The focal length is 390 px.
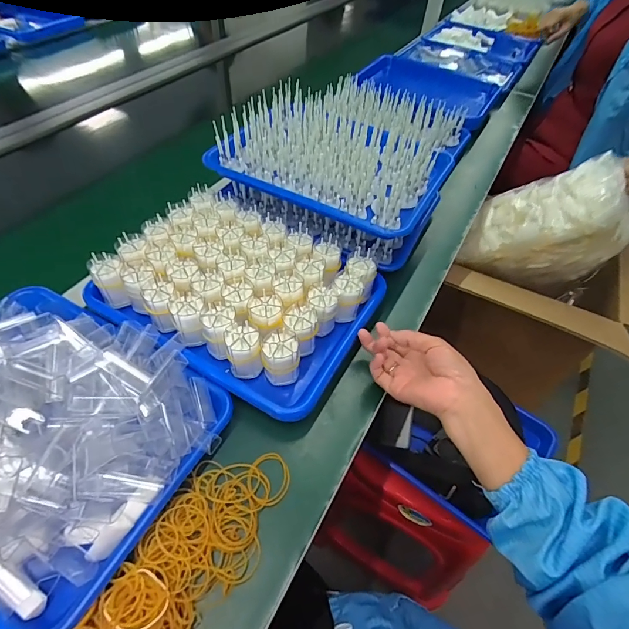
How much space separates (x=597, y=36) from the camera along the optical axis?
1.03 metres

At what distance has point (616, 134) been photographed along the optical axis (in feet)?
3.36

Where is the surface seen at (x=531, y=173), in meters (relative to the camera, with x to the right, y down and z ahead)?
(0.613, -0.397, 1.094)

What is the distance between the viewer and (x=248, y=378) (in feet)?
1.47

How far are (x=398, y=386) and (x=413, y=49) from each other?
1.17m

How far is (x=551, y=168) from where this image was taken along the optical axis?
3.527 feet

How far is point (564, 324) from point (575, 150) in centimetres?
67.4

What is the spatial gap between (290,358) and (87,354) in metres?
0.22

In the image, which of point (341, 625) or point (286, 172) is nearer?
point (341, 625)

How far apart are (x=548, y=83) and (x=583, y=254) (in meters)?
0.83

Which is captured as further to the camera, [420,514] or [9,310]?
[420,514]

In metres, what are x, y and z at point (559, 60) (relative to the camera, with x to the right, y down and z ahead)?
(0.782, -0.812, 1.236)

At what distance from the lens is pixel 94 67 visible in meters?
1.72

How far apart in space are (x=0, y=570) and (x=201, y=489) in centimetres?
15.6

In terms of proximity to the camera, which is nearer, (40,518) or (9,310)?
(40,518)

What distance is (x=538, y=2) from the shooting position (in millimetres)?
1472

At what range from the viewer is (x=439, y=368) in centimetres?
39.6

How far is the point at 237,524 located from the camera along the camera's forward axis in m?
0.36

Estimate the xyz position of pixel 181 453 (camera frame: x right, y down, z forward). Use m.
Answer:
(-0.129, 0.135, 0.377)

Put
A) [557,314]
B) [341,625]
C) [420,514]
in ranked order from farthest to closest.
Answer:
[557,314] > [420,514] > [341,625]

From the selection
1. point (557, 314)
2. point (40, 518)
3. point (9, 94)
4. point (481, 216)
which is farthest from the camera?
point (9, 94)

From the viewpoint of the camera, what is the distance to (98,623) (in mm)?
304

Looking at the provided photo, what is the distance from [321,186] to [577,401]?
4.027ft
